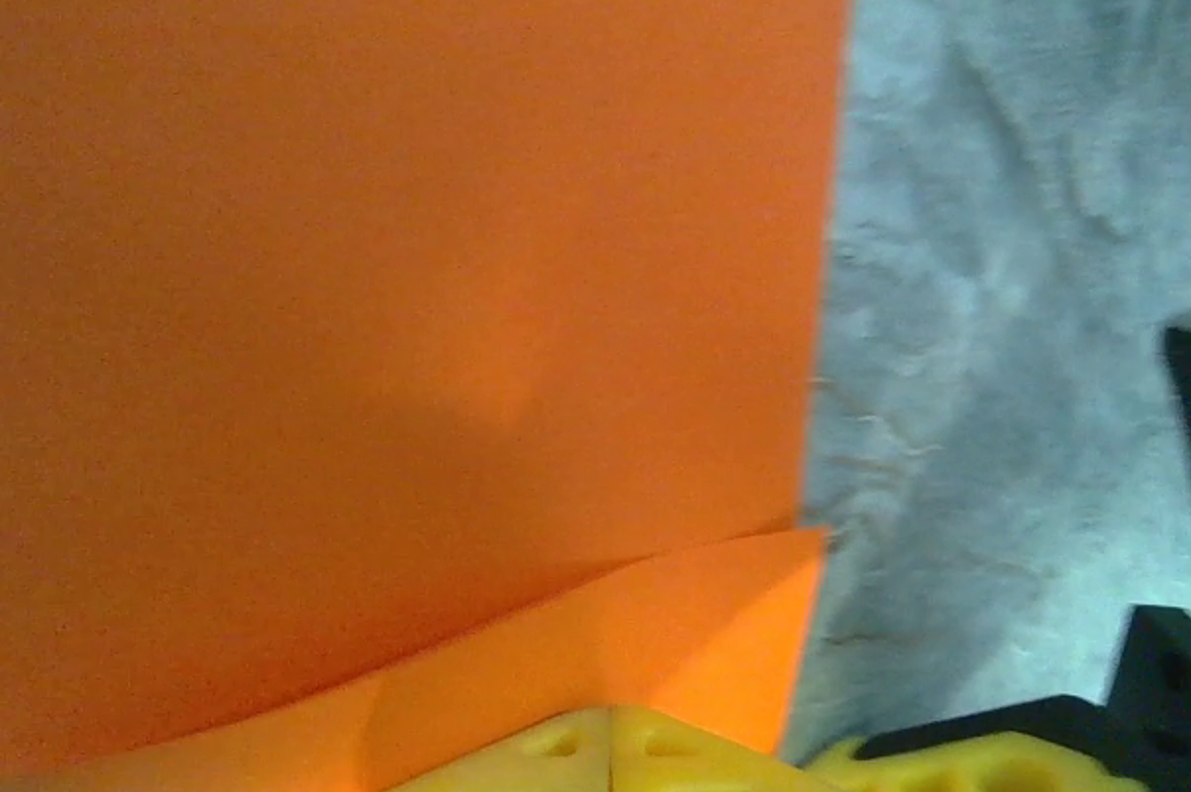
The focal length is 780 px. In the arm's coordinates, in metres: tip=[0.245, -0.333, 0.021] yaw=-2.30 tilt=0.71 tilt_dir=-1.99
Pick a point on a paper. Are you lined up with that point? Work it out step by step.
Paper: pixel (387, 282)
Going straight down, the gripper lands at: (580, 733)
Offset right in the picture ≈ -0.021 m
Offset up in the picture ≈ 0.055 m
Picture right, in the arm's axes = (cos(yaw), sin(yaw)) = (cos(-2.30), sin(-2.30)) = (-0.666, -0.746)
Picture up, in the arm's axes = (-sin(yaw), cos(yaw)) = (0.746, -0.666)
Move = offset right × picture right + offset up × picture up = -0.021 × (-0.666, -0.746) + 0.055 × (0.746, -0.666) = (0.055, -0.021) m
New position = tip + move = (0.245, -0.333) + (0.055, -0.021) = (0.300, -0.354) m
Length of the move = √(0.055² + (-0.021)²) = 0.059 m
Lined up (within 0.02 m)? 0.059 ≥ 0.02, so no
